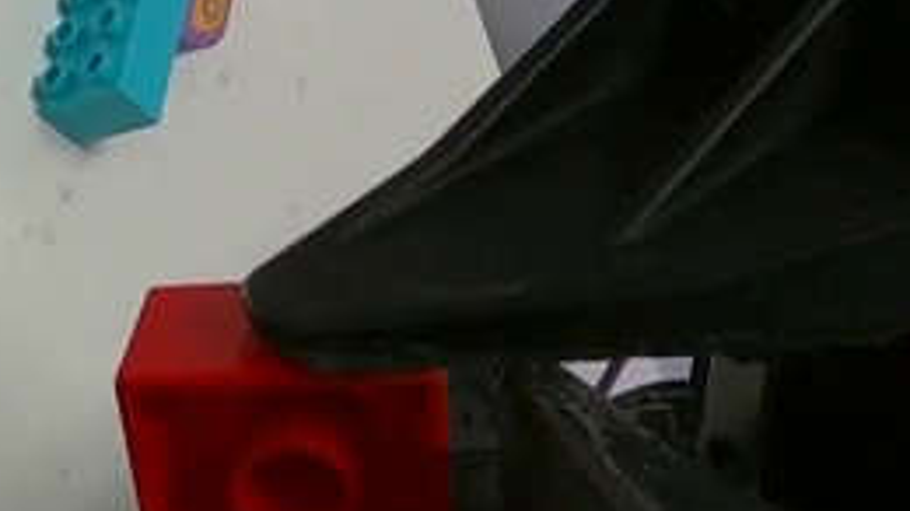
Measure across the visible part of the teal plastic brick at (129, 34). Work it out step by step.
Actual size ≈ 3.7 cm
Edge pixels: (57, 17), (176, 46)
Size in the image = sqrt((176 - 57)^2 + (46 - 17)^2) = 122 px
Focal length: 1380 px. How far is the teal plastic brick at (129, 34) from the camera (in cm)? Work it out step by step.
Depth = focal length * actual size / size in the image = 1380 * 3.7 / 122 = 41.9 cm
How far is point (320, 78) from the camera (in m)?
0.54
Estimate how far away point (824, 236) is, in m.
0.13
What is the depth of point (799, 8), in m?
0.16
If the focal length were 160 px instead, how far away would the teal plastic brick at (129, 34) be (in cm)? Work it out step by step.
Depth = focal length * actual size / size in the image = 160 * 3.7 / 122 = 4.9 cm
